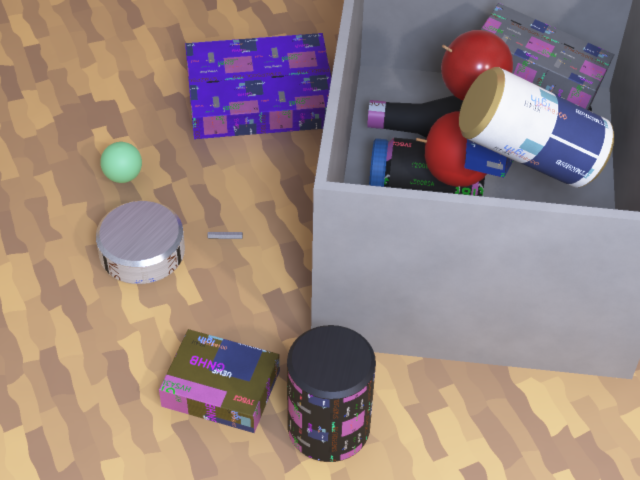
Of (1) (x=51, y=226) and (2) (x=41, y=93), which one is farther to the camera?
(2) (x=41, y=93)

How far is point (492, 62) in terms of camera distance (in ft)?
3.714

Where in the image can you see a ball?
(121, 162)

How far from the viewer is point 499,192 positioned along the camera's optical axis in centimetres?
130.6

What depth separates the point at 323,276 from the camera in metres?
1.099

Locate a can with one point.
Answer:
[536, 127]

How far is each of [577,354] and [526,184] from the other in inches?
9.31

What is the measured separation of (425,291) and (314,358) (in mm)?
125

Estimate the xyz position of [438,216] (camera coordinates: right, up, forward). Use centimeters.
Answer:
(9.7, 1.9, 102.1)

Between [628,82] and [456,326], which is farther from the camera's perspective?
[628,82]

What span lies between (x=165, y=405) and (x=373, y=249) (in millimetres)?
242

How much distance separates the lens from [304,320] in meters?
1.200

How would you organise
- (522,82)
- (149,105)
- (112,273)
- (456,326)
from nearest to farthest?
(522,82) < (456,326) < (112,273) < (149,105)

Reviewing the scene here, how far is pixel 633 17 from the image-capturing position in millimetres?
1298

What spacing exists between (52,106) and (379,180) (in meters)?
0.386

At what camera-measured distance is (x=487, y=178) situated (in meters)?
1.318

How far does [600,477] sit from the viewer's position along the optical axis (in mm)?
1096

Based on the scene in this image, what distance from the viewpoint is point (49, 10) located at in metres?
1.485

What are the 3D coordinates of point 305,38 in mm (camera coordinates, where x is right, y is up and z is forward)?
(-16, 227, 1409)
